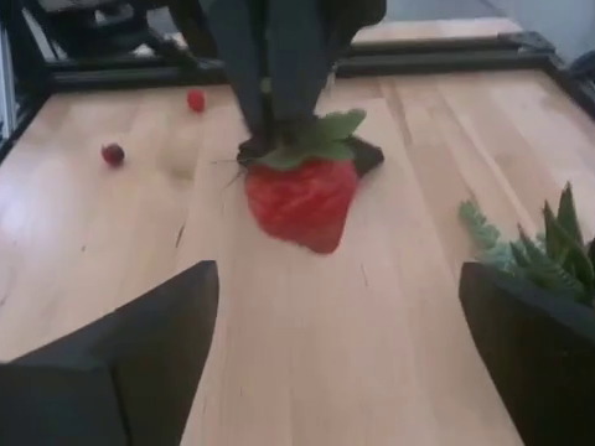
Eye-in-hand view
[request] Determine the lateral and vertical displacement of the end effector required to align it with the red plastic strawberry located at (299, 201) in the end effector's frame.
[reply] The alignment correction needed for the red plastic strawberry located at (299, 201) in the end effector's frame is 0.9 cm to the left and 2.0 cm up.
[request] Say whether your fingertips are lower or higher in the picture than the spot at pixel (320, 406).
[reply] The fingertips are higher in the picture.
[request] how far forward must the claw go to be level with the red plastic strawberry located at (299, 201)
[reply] The red plastic strawberry located at (299, 201) is 1.5 cm ahead.
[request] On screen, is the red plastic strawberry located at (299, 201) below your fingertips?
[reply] No.
